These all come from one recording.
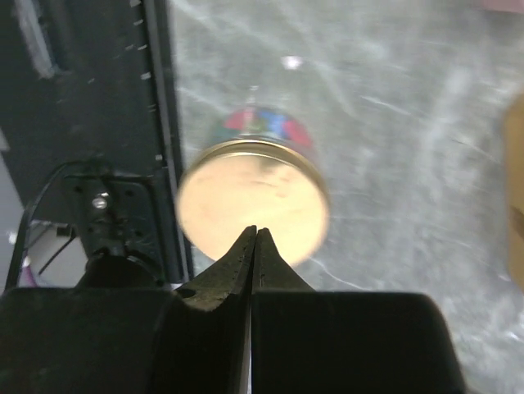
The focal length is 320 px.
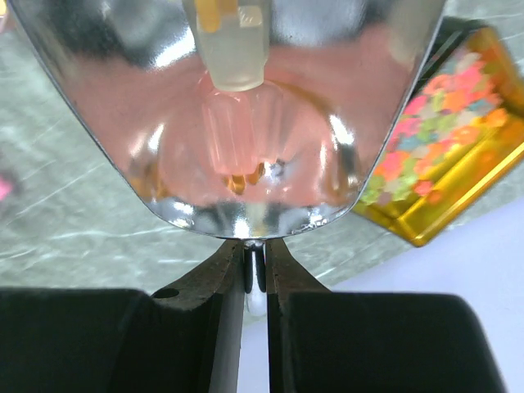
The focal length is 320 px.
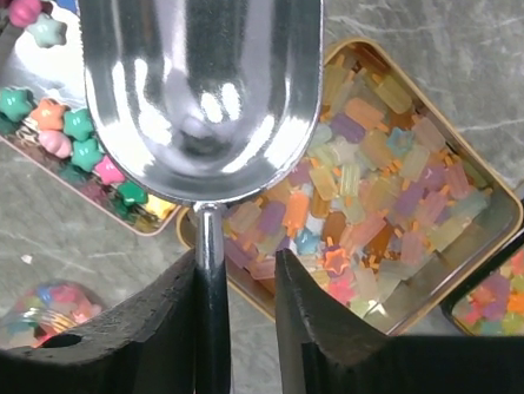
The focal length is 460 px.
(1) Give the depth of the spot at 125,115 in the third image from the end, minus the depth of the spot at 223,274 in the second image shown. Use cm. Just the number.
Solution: 12.8
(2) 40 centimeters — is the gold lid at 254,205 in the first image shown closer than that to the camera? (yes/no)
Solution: Yes.
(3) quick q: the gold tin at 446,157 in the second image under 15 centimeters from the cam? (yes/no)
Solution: No.
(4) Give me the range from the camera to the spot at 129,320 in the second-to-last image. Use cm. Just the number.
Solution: 3.3
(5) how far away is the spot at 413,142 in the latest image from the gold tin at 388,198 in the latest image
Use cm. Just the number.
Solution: 4.6
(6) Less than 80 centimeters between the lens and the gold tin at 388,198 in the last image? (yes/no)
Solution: Yes.
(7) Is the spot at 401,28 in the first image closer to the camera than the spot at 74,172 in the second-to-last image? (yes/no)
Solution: Yes.
